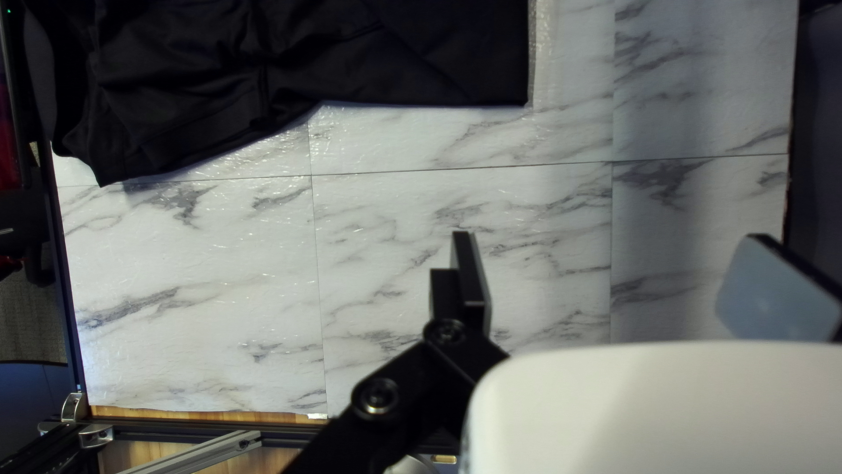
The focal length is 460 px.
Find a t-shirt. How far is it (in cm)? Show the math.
Position in the image: (263, 70)
Edge pixels: (56, 93), (526, 93)
Size in the image = 526 - 56 = 470 px
True size ≈ 48.8 cm
Distance from the camera = focal length * true size / size in the image = 460 * 48.8 / 470 = 47.8 cm
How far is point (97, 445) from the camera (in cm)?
55.1
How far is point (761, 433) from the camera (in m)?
0.062
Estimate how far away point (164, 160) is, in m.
0.490
